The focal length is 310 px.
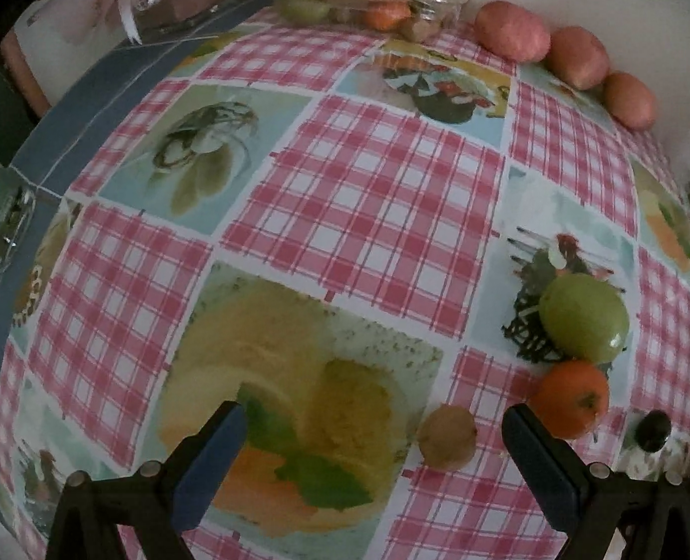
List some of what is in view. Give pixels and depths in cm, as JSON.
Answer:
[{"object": "green apple", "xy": [584, 316], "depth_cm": 10.0}, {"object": "small brown kiwi", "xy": [447, 437], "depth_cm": 9.7}, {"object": "orange tangerine", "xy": [572, 399], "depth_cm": 9.1}]

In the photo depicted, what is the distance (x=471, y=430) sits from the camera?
0.327 ft

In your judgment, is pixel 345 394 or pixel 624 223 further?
pixel 624 223

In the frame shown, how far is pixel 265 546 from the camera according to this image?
0.094 metres

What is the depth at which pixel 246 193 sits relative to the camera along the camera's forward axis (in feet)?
0.501

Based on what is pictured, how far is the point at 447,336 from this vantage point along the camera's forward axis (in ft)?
0.420

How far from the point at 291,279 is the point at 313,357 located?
36mm

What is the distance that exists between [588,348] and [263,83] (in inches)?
10.04

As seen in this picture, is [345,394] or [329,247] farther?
[329,247]

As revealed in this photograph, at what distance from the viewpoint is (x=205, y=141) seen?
0.168 meters

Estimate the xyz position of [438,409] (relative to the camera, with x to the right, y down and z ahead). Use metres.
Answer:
(0.036, 0.050, 0.107)

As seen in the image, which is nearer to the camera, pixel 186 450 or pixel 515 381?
pixel 186 450

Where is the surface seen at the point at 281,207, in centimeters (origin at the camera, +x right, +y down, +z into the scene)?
(-3.2, -3.6, 14.9)

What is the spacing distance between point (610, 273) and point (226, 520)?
25.2 cm

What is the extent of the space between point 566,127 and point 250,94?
244 millimetres

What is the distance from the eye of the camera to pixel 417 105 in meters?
0.177

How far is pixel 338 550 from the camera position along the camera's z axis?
94 mm

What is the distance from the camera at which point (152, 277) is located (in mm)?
137
